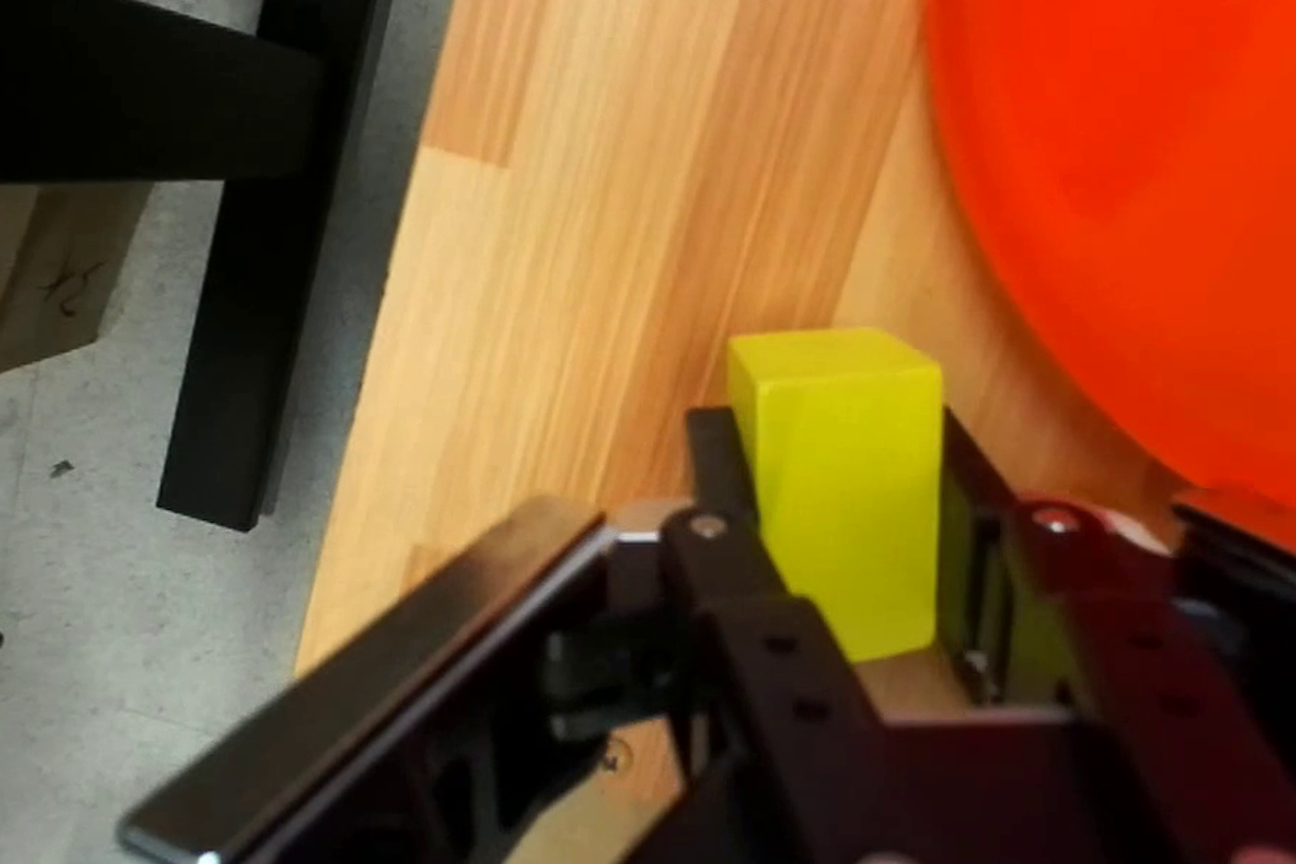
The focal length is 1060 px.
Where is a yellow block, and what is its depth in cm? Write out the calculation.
Pixel: (835, 392)
Endpoints: (757, 500), (936, 488)
Size in the image = √((936 − 757)² + (500 − 488)²) = 179 px
True size ≈ 2.6 cm
Depth = focal length × true size / size in the image = 1060 × 2.6 / 179 = 15.4 cm
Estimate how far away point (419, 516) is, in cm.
19.4
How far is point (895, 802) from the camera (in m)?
0.074
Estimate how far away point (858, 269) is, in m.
0.183
